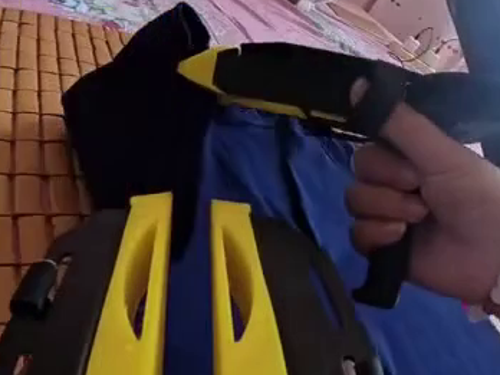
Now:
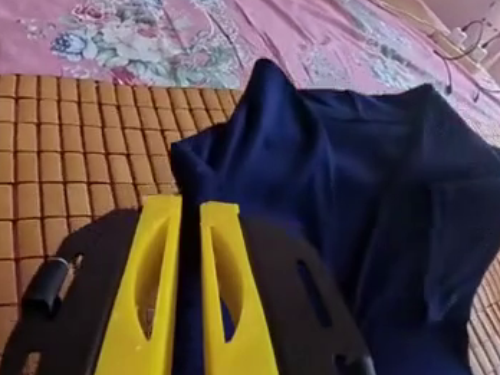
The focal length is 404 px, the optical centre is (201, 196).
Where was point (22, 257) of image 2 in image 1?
[19, 112]
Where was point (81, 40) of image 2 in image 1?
[74, 0]
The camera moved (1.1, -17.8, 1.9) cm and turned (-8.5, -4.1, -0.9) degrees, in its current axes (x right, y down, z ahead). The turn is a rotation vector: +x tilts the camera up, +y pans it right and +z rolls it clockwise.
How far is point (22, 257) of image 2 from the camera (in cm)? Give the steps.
Match in image 1: (19, 112)
Lens distortion: too large to triangulate
Depth by eye: about 31.3 cm
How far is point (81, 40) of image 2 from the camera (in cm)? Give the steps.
Match in image 1: (74, 0)
Lens distortion: too large to triangulate
Depth by eye: about 50.8 cm
